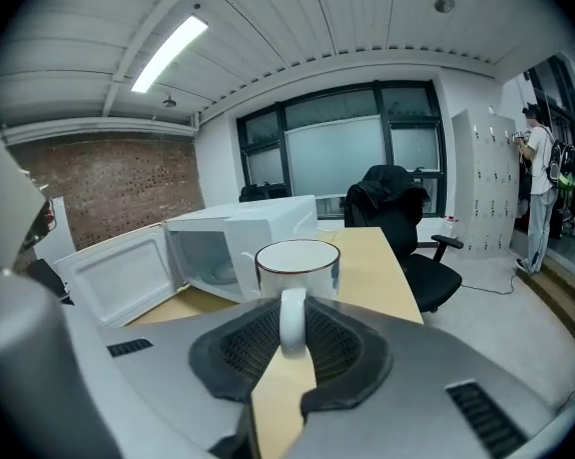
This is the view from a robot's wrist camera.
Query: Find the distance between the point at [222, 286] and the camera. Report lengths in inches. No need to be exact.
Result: Its depth is about 17 inches.
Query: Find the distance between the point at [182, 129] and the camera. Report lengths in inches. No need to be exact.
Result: Its depth is about 92 inches.
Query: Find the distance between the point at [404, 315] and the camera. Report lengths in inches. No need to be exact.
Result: Its depth is about 11 inches.
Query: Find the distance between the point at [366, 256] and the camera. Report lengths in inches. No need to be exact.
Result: Its depth is about 22 inches.
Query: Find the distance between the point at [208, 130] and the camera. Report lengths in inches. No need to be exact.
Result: Its depth is about 108 inches.
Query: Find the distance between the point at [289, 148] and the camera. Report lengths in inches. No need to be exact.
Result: Its depth is about 103 inches.
